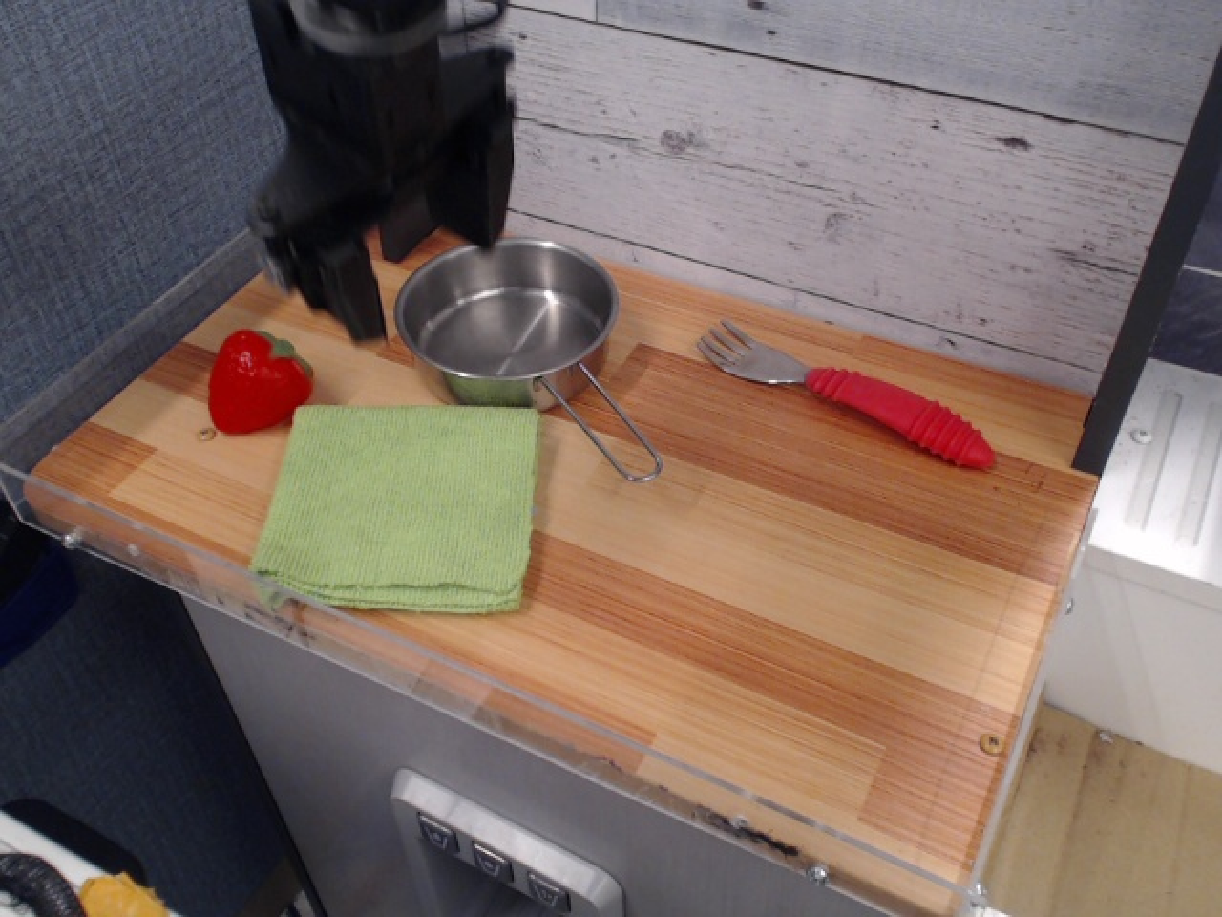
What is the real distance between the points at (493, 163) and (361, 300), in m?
0.063
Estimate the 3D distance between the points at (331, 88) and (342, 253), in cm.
4.6
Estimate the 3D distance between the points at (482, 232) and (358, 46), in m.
0.109
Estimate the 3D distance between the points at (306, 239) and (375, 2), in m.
0.074
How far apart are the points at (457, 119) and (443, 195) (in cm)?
5.2
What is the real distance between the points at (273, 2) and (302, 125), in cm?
4.2
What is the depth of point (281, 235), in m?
0.320
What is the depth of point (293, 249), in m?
0.334
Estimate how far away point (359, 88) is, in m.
0.308
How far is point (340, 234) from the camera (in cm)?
34.5
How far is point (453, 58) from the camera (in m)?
0.361
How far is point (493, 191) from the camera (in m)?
0.383
